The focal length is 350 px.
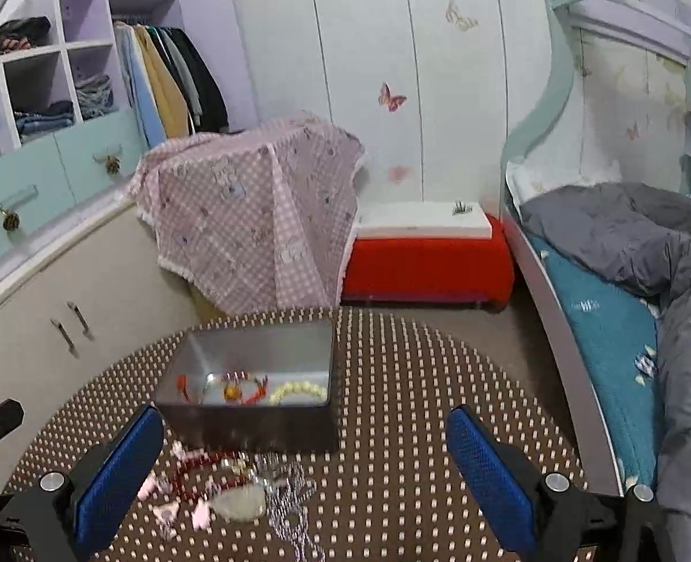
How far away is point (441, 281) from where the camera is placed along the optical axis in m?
1.435

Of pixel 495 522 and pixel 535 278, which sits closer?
pixel 495 522

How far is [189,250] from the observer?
1.081 meters

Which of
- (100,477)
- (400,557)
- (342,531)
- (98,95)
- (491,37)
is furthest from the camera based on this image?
(491,37)

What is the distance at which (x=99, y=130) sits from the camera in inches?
33.46

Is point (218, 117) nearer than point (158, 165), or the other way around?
point (158, 165)

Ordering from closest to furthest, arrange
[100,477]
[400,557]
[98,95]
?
[100,477] < [400,557] < [98,95]

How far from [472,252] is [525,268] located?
0.738 ft

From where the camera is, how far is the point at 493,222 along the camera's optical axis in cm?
150.3

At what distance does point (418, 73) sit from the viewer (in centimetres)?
132.0

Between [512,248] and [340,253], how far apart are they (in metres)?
0.737

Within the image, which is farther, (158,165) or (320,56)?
(320,56)

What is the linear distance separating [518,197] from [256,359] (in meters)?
1.344

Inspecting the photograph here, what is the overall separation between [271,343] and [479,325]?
1.287 meters

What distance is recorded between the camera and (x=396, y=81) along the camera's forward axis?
135.8 cm

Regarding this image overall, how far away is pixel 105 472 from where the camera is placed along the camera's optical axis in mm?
61

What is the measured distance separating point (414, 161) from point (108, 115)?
1.256 metres

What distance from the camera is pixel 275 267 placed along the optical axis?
98.0 cm

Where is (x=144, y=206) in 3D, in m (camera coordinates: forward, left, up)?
(0.958, 0.612, 0.244)

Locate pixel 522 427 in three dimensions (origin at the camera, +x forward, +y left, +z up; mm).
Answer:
(264, -159, -122)

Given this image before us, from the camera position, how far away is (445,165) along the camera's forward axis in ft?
5.000

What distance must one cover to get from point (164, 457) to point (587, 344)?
87.4 cm

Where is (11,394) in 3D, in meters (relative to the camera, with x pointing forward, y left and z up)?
(0.494, 0.734, -0.238)
